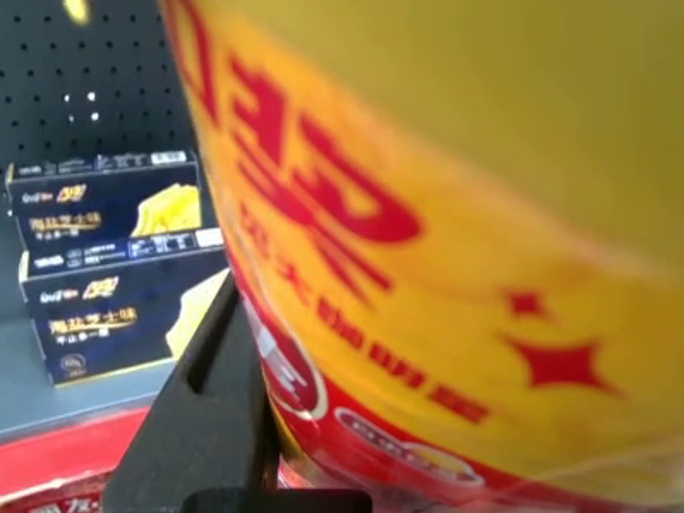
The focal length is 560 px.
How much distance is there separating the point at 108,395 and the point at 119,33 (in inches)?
13.91

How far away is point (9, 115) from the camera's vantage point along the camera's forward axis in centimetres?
56.6

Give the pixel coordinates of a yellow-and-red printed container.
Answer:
(542, 158)

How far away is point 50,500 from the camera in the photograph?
440 mm

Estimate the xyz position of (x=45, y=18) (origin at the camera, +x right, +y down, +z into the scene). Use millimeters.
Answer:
(-277, -224, 529)

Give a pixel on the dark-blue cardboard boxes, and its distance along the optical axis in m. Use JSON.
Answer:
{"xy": [115, 261], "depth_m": 0.415}

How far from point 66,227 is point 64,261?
0.15 metres

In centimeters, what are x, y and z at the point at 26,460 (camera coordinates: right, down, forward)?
(-23.2, 15.0, 42.4)

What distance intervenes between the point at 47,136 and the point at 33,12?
0.12m

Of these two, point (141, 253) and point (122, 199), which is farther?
point (122, 199)

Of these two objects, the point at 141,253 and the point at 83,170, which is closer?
the point at 141,253

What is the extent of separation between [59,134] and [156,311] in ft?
0.89

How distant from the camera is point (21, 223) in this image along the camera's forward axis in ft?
1.70

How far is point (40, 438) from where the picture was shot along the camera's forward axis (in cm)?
42.7

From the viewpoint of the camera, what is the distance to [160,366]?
1.575 feet

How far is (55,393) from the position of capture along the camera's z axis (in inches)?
17.63

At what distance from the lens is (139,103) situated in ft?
2.02

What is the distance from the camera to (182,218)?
583 millimetres
